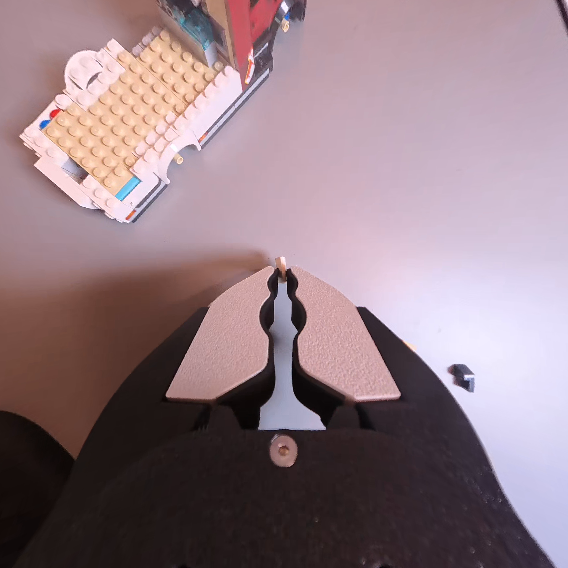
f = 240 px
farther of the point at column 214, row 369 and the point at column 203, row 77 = The point at column 203, row 77
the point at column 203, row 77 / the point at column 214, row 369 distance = 15.8 cm
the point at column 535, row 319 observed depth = 16.7 cm
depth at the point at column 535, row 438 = 16.8 cm
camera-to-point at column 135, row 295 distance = 15.3 cm
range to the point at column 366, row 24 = 15.8 cm
